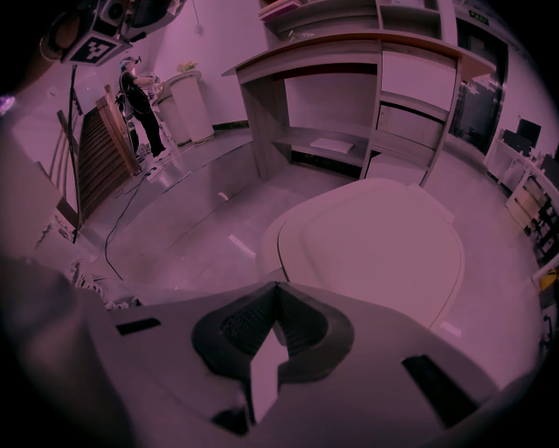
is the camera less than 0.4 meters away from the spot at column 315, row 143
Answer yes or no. No
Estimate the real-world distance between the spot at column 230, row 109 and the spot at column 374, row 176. 1.641 meters
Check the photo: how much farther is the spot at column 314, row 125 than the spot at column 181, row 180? 0.204 meters
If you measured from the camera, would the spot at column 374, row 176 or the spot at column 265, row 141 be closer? The spot at column 374, row 176
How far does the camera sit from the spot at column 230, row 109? 1.228 meters
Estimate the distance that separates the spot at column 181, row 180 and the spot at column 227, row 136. 0.807 meters
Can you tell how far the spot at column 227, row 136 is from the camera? 1.145 meters
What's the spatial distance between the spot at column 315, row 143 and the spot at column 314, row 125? 0.300 meters
